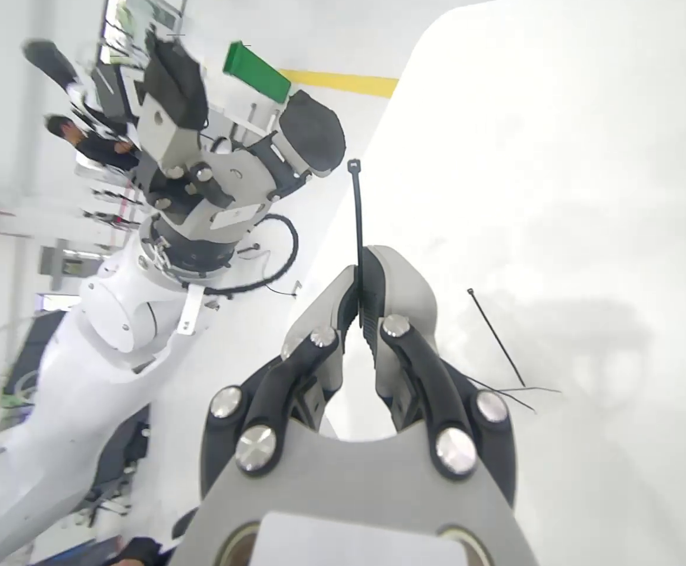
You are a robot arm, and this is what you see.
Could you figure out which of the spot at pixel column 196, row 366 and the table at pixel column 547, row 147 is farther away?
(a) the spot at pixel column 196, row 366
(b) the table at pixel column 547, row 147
(a)
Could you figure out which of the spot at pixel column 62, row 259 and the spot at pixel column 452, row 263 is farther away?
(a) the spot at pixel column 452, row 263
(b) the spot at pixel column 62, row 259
(b)
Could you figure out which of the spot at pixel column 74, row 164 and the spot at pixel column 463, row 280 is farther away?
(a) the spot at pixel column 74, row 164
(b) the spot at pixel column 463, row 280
(a)
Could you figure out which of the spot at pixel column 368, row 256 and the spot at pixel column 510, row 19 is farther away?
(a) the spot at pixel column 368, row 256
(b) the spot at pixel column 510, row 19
(b)
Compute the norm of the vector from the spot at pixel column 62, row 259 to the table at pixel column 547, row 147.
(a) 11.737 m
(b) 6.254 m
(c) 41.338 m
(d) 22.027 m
(b)
